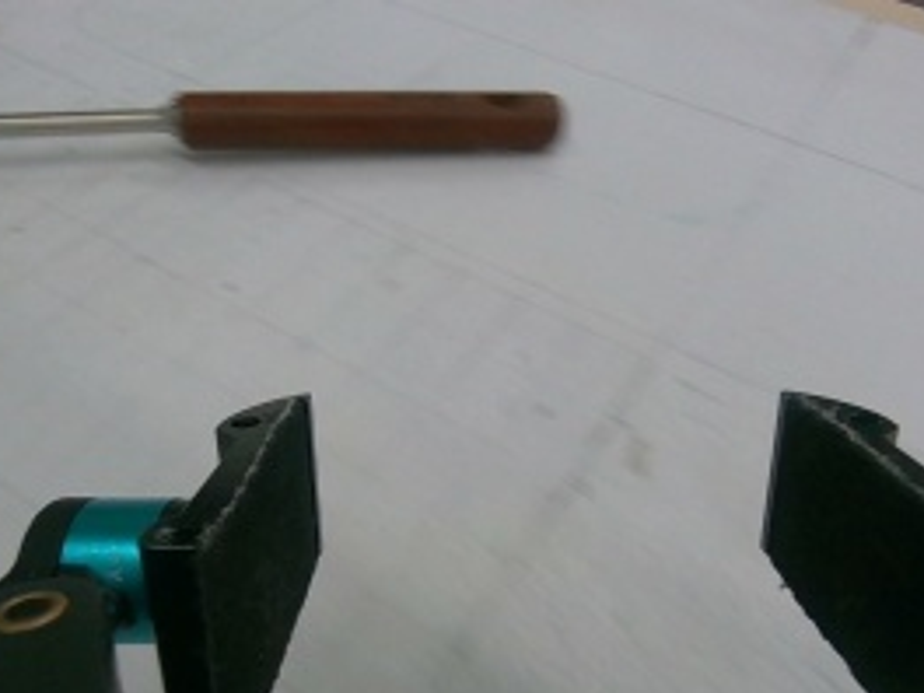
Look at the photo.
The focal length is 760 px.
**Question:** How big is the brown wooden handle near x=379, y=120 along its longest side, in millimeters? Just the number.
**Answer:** 122

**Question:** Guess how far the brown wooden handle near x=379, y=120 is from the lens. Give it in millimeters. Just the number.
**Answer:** 247

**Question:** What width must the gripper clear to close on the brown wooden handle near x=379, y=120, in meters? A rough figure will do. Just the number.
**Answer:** 0.02

